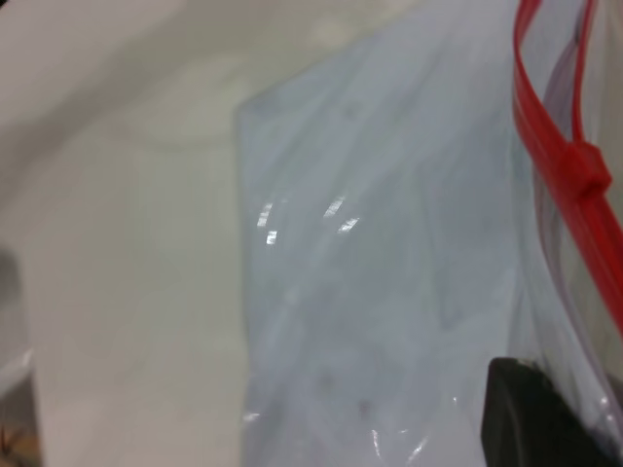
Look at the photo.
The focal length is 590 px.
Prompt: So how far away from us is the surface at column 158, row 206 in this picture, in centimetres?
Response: It's 38.7 cm away.

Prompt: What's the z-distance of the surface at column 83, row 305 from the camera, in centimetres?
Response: 38.7 cm, roughly.

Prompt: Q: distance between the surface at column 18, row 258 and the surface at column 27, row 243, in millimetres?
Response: The distance is about 13 mm.

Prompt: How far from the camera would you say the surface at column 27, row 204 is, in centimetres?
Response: 47.9 cm from the camera.

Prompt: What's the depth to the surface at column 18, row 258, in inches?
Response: It's roughly 17.8 in from the lens.

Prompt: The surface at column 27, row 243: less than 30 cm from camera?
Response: no

